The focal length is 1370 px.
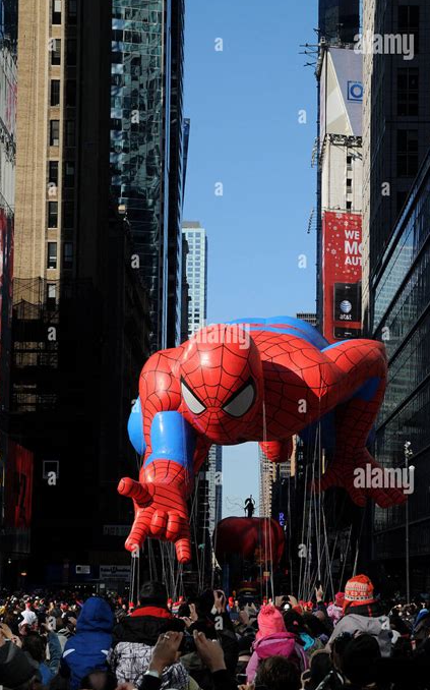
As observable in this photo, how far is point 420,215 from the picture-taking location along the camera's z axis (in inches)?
2314

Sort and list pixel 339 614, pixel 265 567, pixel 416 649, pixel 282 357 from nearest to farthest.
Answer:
pixel 416 649 → pixel 339 614 → pixel 282 357 → pixel 265 567

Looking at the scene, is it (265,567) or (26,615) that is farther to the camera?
(265,567)

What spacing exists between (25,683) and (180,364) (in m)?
14.2

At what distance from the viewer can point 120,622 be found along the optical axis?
9942 mm

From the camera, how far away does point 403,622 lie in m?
14.6

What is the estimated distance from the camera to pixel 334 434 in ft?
84.6

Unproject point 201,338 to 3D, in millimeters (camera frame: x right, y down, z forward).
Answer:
(-199, -99, 20706)

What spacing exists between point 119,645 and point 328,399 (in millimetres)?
14266

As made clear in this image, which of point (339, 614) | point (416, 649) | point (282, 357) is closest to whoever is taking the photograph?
point (416, 649)

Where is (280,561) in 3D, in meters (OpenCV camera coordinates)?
(1.41, 4.67, 29.63)

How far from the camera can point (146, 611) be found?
10074mm

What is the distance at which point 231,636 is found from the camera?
11107mm

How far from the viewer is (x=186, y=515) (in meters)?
21.2

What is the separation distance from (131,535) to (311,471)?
726 cm

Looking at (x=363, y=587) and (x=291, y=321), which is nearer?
(x=363, y=587)

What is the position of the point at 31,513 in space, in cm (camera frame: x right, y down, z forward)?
(-979, 895, 7300)

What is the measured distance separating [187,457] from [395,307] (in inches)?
1956

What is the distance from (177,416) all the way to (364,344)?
427 cm

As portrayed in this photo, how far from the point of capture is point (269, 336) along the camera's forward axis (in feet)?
75.9

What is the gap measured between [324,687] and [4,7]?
184 feet

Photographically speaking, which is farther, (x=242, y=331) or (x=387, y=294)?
(x=387, y=294)

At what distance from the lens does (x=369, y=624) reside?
33.6 ft
